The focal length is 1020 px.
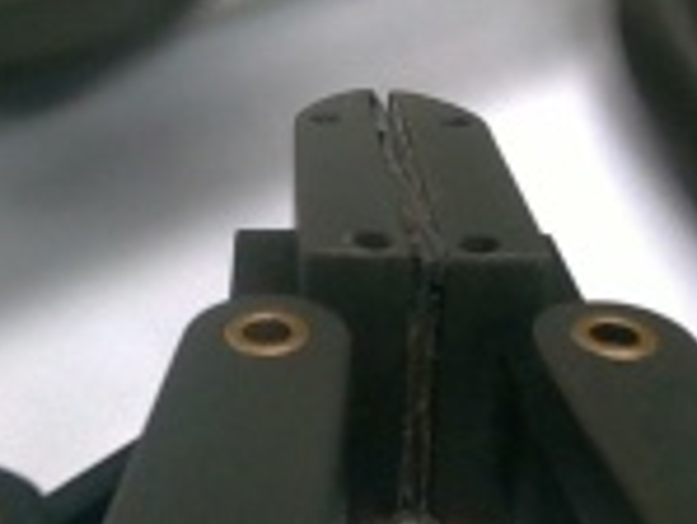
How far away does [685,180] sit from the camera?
0.601 ft

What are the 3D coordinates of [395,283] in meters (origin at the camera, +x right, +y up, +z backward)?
(0.004, -0.002, -0.083)

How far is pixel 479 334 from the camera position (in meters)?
0.084

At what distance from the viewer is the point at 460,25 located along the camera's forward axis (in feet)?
0.651

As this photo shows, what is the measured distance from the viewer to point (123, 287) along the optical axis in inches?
6.31

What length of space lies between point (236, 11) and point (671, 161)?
0.086 meters

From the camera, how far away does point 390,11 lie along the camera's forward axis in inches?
7.83

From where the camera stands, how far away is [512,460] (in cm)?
8.5

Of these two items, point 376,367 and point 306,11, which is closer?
point 376,367

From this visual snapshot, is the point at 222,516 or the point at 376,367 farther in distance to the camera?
the point at 376,367

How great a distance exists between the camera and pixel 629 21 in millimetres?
183

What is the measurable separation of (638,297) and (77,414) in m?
0.091

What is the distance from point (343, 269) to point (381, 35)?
122mm

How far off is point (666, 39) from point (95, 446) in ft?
0.380

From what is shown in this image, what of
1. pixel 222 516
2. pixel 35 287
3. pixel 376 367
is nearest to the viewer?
pixel 222 516

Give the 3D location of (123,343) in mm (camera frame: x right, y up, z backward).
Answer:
(-34, -12, -155)

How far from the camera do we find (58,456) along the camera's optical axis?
145 mm

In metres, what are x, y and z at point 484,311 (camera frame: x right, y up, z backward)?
(0.011, -0.004, -0.083)

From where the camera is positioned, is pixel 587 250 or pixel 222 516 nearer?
pixel 222 516

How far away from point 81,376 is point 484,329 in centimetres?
8.5

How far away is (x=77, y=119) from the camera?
17.7 centimetres

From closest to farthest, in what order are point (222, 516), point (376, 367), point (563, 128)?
point (222, 516), point (376, 367), point (563, 128)
